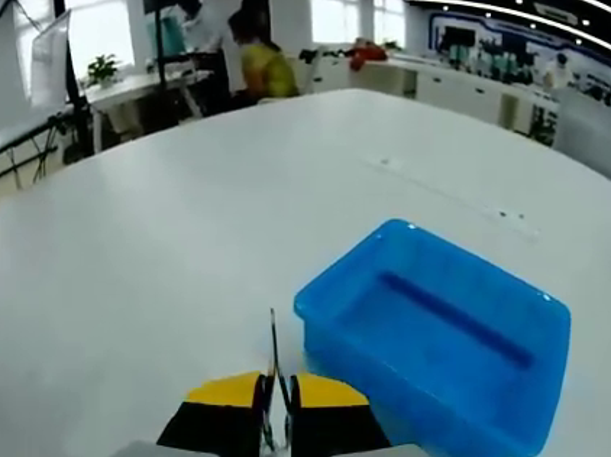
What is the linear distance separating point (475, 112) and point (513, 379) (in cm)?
249.8

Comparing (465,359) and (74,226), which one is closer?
(465,359)

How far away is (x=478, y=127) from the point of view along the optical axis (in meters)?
0.70

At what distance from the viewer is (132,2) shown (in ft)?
9.28

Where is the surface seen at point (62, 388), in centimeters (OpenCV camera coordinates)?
(-17.2, 11.9, 14.8)

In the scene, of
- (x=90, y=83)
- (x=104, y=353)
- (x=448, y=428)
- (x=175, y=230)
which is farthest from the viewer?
(x=90, y=83)

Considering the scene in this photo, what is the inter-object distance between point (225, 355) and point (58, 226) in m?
0.32

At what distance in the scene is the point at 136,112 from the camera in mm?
2305

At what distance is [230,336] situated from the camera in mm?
208

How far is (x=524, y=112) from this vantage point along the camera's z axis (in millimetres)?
3099

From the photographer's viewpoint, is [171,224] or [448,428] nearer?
[448,428]

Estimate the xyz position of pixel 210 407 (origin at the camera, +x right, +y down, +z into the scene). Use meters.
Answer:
(-0.025, 0.050, 0.071)

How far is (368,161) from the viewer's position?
0.47 metres

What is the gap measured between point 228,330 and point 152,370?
0.06 metres

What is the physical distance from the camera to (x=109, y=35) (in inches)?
112.68

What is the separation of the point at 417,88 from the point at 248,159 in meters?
2.45

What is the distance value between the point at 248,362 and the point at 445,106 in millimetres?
2644

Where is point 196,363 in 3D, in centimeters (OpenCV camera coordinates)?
(-7.3, 9.3, 18.6)

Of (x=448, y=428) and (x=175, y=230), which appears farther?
(x=175, y=230)

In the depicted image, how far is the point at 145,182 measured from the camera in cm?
41.1

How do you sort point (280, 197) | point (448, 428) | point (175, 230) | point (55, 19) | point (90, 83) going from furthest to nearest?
point (90, 83) > point (55, 19) > point (280, 197) > point (175, 230) > point (448, 428)

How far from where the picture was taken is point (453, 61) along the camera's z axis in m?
4.22

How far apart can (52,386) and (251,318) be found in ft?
0.56
